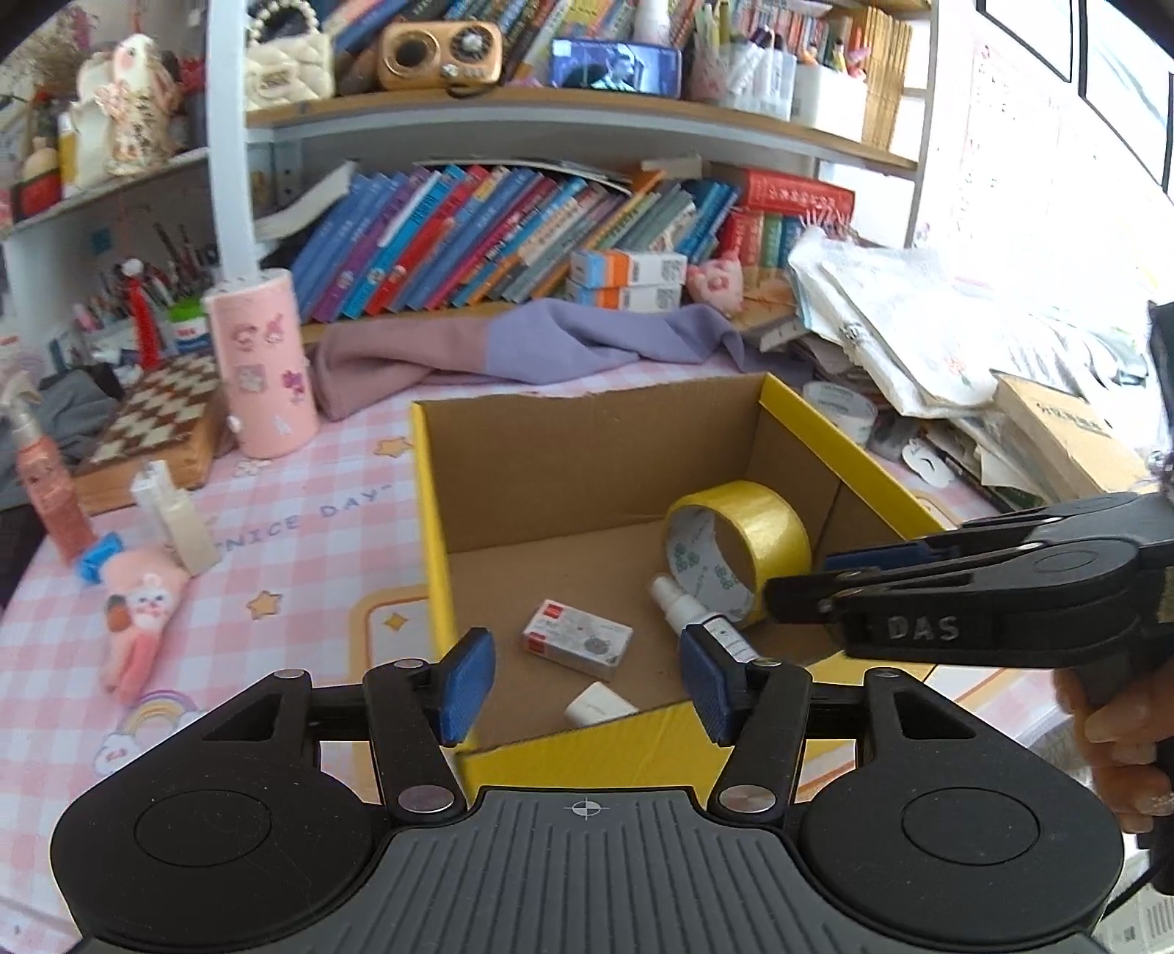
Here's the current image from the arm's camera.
Not the length, the width: how wide is the small printed carton at (577, 637), in cm? Reply in plain English.
=> For the small printed carton at (577, 637), the width is 3.3 cm.
Which of the yellow cardboard box at (434, 543) and the small printed carton at (577, 637) is the camera farther from? Reply in plain English.
=> Between the small printed carton at (577, 637) and the yellow cardboard box at (434, 543), the one that lies farther from the camera is the small printed carton.
Tell me how far into the scene the checked tablecloth at (316, 543) sits, measured from the camera. (in cm) Reply in plain English.
=> From where the picture was taken, the checked tablecloth at (316, 543) is about 36.7 cm away.
Give me a length estimate for the small printed carton at (577, 637). (in cm) Reply in plain English.
=> A ruler laid along the small printed carton at (577, 637) would read about 5.7 cm.
Depth estimate for the pink plush toy at (144, 624), please. (in cm) Reply in plain English.
=> The distance between the lens and the pink plush toy at (144, 624) is 25.0 cm.
Work out how far the checked tablecloth at (316, 543) is from the yellow cardboard box at (434, 543). (in cm) Reply in plain English.
=> The yellow cardboard box at (434, 543) lies at a distance from the checked tablecloth at (316, 543) of about 21.2 cm.
